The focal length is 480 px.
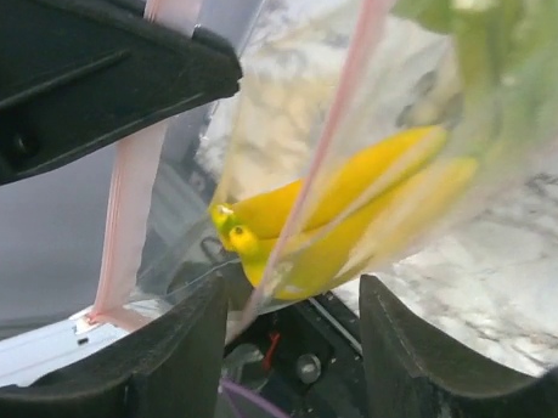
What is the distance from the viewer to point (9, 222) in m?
0.626

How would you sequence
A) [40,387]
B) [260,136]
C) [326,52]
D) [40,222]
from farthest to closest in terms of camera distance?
1. [40,222]
2. [260,136]
3. [326,52]
4. [40,387]

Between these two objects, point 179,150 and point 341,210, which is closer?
point 341,210

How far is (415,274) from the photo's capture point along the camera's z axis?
1.423 feet

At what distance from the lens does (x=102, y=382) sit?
7.3 cm

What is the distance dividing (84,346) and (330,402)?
241mm

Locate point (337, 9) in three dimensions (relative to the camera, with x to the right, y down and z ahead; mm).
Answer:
(65, -220, 527)

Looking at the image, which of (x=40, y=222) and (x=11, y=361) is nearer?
(x=11, y=361)

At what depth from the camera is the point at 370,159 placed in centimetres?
18.7

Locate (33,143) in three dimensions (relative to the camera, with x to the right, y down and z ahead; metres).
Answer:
(-0.080, -0.021, 0.163)

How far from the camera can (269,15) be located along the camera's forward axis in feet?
1.967

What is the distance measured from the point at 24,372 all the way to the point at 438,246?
35.7 cm

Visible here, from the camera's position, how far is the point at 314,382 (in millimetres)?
493

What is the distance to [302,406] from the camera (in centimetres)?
49.9

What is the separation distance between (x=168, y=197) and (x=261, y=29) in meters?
0.268

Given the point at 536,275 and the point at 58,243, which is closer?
the point at 536,275

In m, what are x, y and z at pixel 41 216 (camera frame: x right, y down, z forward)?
(-0.312, 0.011, 0.650)

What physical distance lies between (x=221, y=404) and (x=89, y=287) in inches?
12.29

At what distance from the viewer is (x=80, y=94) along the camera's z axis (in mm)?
157

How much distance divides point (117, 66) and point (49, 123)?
0.098 feet

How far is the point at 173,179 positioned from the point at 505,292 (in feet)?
1.566

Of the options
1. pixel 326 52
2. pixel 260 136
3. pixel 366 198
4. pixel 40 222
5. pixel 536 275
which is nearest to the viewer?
pixel 366 198

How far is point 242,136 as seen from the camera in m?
0.608
